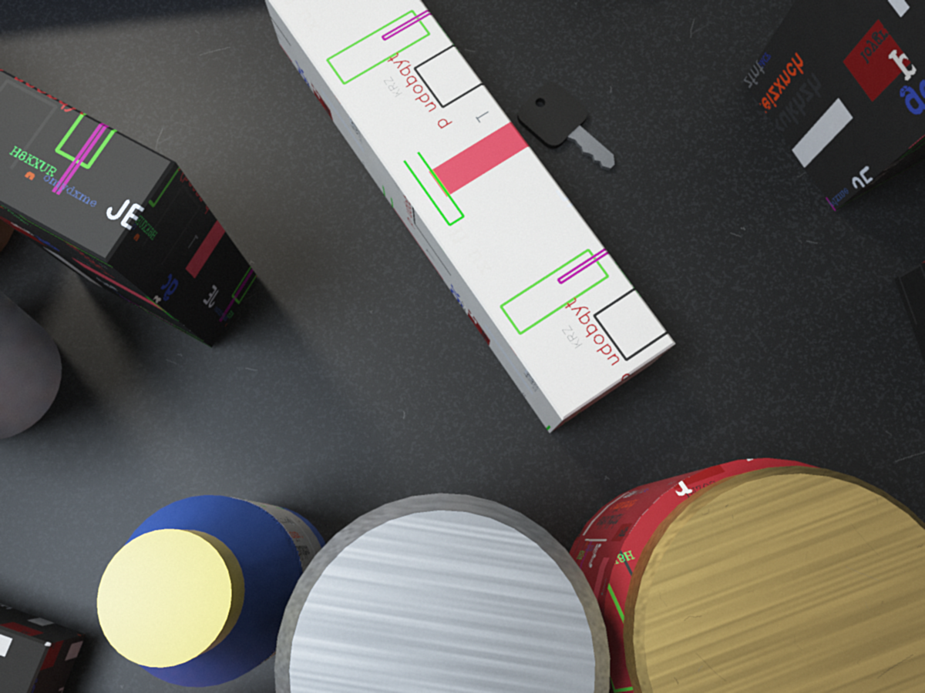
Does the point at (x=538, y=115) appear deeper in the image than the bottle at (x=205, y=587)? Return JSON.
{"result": true}
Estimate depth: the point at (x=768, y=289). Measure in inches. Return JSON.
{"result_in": 12.5}
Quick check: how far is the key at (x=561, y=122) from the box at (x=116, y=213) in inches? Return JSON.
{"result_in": 7.0}
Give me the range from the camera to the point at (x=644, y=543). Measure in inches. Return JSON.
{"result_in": 8.1}
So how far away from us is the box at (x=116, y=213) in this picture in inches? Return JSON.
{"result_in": 8.5}
